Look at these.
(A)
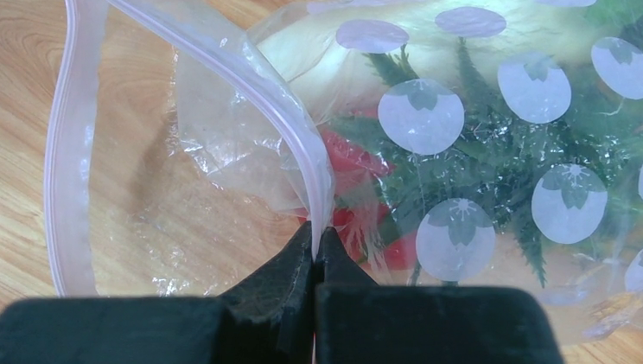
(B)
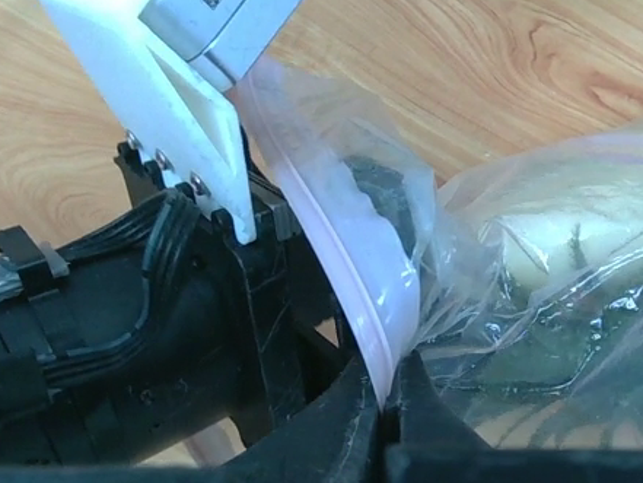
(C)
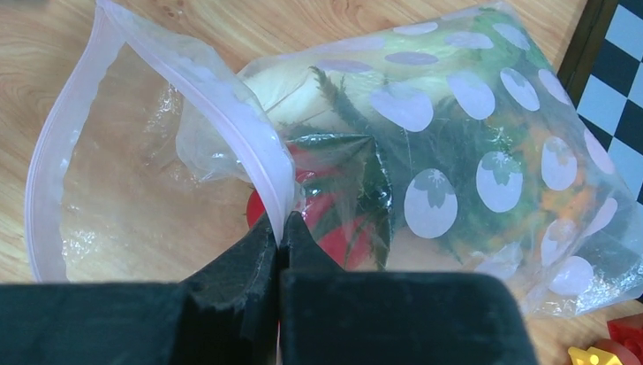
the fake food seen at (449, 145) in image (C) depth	15.8 cm
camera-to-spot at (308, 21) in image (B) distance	34.0 cm
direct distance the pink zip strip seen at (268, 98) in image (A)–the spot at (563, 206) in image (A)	12.4 cm
